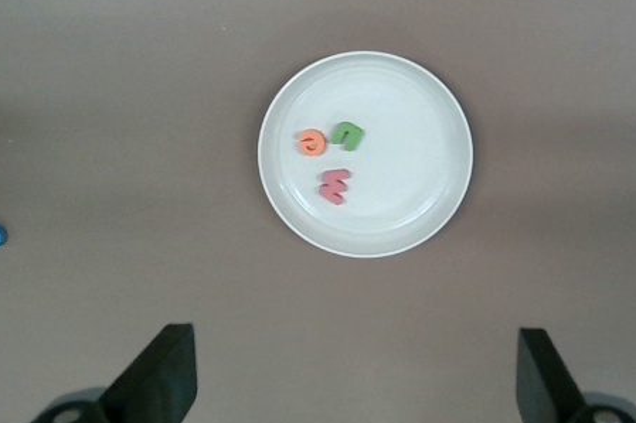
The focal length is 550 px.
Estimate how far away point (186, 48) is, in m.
0.506
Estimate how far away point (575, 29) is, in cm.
50.5
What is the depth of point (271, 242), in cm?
55.2
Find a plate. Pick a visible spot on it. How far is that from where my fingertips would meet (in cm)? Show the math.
Where the fingertips would meet: at (361, 340), depth ≈ 16.4 cm
Plate: at (401, 184), depth ≈ 53.4 cm
Ahead = object depth - fingertip depth = 53.4 - 16.4 = 37.0 cm
Right of the fingertips ≈ 1.5 cm
Down from the fingertips ≈ -1.7 cm
Straight-line distance = √(ahead² + right² + down²) = √(37.0² + 1.5² + (-1.7)²) = 37.1 cm
